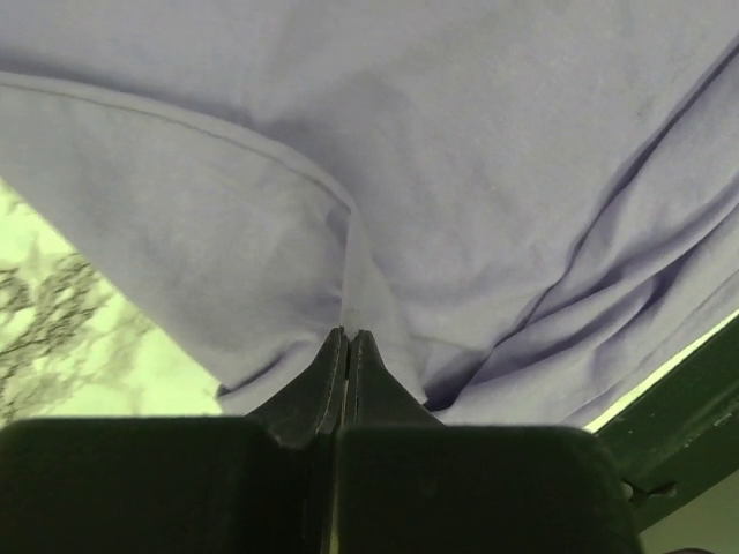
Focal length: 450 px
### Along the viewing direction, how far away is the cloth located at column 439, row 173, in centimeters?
That's 18.2 cm.

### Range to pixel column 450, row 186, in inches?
I'd say 7.3 in.

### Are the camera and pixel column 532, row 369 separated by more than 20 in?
Nope

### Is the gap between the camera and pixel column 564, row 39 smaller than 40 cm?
Yep

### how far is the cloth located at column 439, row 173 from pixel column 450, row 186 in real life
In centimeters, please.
roughly 0.7 cm

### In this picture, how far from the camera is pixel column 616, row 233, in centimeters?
Maybe 19.5 cm.

